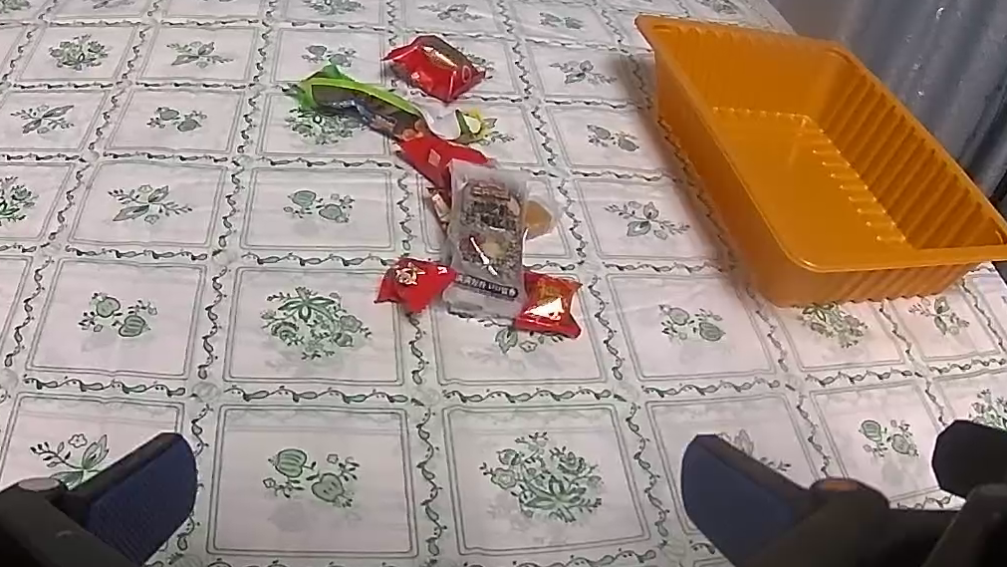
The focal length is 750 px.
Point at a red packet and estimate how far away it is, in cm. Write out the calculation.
Location: (428, 59)
Endpoints: (406, 44), (465, 91)
Size in the image = sqrt((465 - 406)^2 + (91 - 44)^2) = 75 px
Real size: about 5.5 cm
Depth = focal length * real size / size in the image = 750 * 5.5 / 75 = 55.0 cm
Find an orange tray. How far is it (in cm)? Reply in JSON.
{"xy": [838, 198], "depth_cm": 50.9}
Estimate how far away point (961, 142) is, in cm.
126.1
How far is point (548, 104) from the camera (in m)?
0.55
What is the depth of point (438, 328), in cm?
37.6
